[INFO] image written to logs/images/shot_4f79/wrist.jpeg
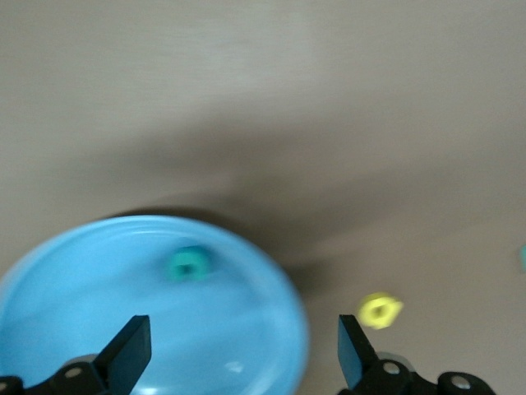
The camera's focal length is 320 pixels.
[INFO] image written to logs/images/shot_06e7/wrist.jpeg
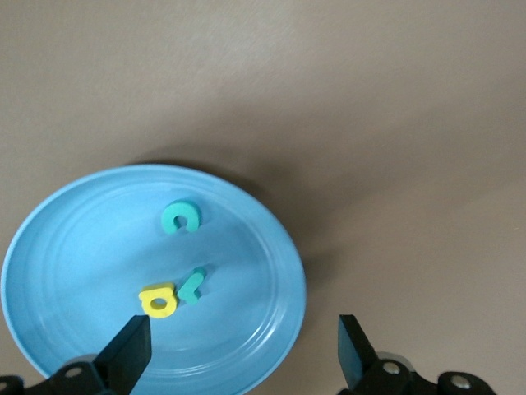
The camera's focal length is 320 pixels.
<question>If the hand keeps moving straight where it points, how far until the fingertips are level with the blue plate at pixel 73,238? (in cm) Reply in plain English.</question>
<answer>Roughly 4.8cm ahead of the tips.</answer>
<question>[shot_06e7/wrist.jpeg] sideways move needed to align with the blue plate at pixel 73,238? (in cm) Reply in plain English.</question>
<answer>11.7cm left, more or less.</answer>
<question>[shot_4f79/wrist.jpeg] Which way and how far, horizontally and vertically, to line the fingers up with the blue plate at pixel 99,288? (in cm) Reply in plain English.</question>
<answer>Move 9.9cm left and 0.1cm up.</answer>
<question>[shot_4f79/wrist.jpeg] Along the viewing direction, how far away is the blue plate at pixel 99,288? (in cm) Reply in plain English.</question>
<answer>Maybe 20.9cm.</answer>
